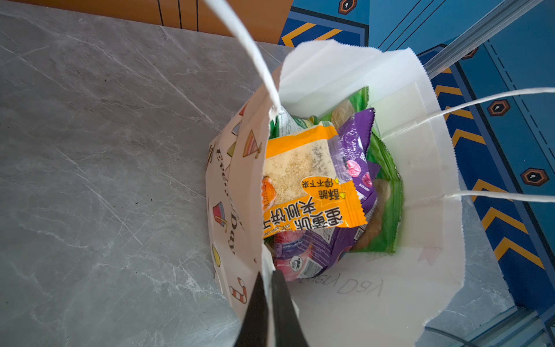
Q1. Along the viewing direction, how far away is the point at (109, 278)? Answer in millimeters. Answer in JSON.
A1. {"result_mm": 270}

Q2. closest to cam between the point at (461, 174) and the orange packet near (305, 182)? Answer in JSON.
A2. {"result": "orange packet near (305, 182)"}

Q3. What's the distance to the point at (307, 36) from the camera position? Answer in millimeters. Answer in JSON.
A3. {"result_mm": 520}

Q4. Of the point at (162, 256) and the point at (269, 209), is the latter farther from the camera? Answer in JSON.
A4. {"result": false}

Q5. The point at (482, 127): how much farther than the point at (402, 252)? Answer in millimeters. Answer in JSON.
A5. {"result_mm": 427}

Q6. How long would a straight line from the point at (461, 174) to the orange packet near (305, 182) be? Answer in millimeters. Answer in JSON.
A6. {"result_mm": 798}

